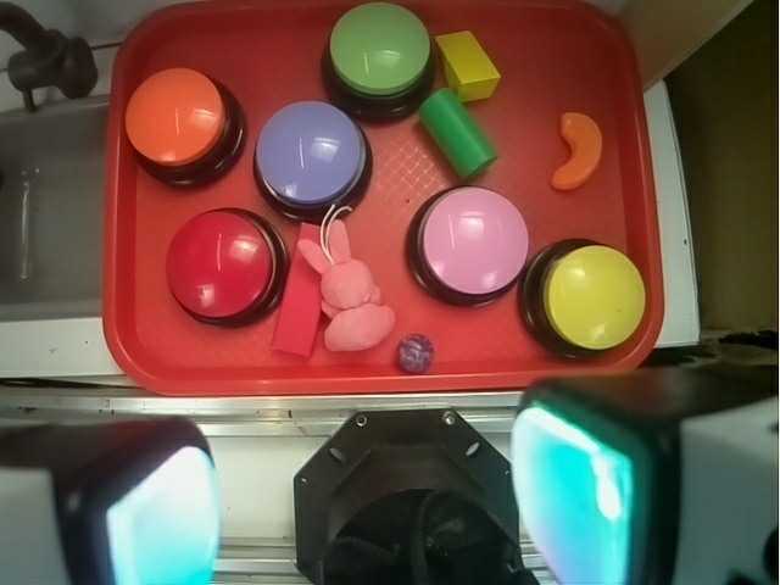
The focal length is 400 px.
longest extent of the green cylinder block near (458, 131)	2.5 in
the red rectangular block near (297, 306) distance from lens	11.3 in
the pink plush rabbit near (346, 294) depth value	10.6 in
camera depth of the red plastic tray near (135, 355)	11.4 in
